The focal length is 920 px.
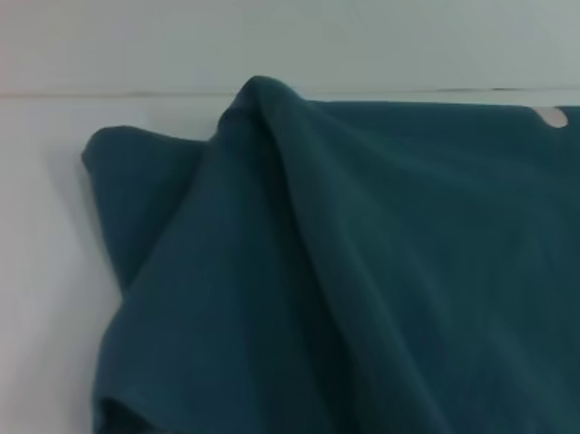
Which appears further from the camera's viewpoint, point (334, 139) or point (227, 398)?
point (334, 139)

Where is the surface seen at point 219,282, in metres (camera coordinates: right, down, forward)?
(-0.021, 0.020, 0.281)

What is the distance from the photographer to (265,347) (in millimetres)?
269

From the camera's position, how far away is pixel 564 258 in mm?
338

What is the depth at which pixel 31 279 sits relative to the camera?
272mm

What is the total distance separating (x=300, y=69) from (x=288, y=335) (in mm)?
160

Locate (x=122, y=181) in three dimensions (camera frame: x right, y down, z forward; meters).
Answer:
(-0.055, -0.012, 0.308)

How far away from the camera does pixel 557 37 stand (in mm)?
496

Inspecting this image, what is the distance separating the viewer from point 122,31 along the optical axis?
0.39 metres

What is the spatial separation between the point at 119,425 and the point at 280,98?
5.51 inches

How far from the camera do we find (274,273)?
0.29m

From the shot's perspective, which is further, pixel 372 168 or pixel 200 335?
pixel 372 168

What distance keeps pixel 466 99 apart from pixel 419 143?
0.06 metres

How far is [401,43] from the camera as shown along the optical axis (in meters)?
0.44

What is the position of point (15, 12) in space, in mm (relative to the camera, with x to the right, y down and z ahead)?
(-108, -81, 374)

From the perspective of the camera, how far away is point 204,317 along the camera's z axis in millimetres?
270

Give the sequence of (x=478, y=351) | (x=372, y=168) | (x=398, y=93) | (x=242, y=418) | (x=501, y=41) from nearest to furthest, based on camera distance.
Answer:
(x=242, y=418)
(x=478, y=351)
(x=372, y=168)
(x=398, y=93)
(x=501, y=41)

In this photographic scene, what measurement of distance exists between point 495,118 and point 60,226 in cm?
19.4

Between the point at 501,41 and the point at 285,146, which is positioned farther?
the point at 501,41

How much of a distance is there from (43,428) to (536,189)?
0.21 metres

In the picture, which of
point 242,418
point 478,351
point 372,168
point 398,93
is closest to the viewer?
point 242,418

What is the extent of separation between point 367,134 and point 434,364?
0.11 meters

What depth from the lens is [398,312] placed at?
29.1 cm
